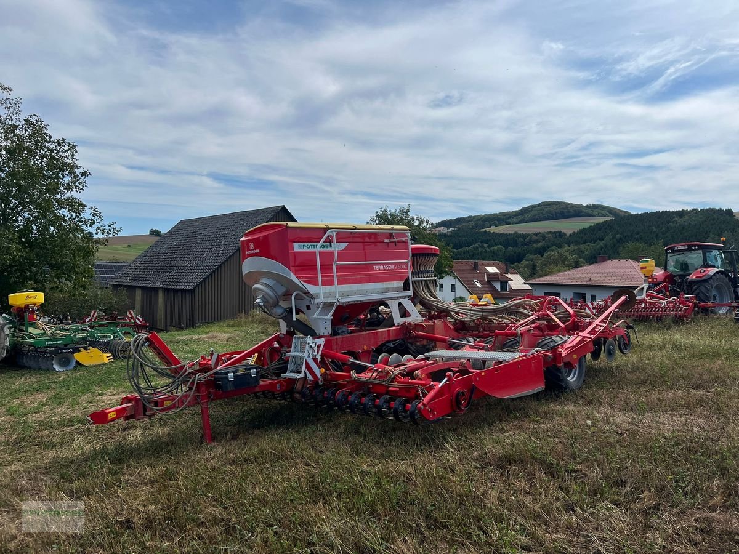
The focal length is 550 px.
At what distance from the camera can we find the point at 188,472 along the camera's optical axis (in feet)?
15.2

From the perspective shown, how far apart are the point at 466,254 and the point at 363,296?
213 feet

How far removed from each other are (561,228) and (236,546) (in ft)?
269

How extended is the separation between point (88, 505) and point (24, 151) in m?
12.7

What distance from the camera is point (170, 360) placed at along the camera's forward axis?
5758 mm

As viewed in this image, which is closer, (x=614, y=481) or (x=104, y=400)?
(x=614, y=481)

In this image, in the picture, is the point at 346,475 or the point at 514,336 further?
the point at 514,336

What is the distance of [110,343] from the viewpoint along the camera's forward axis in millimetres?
12016

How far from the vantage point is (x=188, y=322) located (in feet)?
75.8

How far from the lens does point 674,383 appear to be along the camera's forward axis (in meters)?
6.80

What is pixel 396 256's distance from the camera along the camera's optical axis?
745 centimetres

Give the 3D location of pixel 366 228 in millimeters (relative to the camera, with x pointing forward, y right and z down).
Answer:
(7031, -36, -621)

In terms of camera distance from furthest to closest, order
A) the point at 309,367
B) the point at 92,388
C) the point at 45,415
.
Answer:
the point at 92,388 → the point at 45,415 → the point at 309,367

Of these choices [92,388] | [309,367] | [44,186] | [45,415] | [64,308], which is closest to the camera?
[309,367]

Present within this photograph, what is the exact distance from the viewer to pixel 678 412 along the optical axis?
18.4 ft

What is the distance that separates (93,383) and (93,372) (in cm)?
139

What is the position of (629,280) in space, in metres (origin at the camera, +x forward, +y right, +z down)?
(34.34, 16.29, 0.21)

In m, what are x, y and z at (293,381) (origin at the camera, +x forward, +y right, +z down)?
(6.12, -0.85, 1.17)

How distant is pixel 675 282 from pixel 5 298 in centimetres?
1880

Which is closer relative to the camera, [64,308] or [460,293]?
[64,308]

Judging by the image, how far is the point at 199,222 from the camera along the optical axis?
29750 mm

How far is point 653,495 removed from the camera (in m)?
3.79

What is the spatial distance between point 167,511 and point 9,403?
18.7ft
